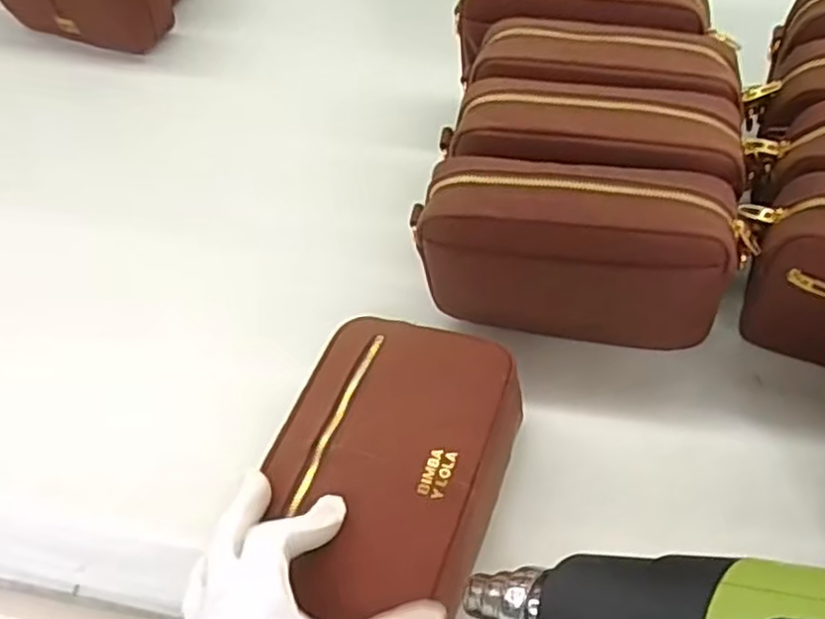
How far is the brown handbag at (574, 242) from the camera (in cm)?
44.5
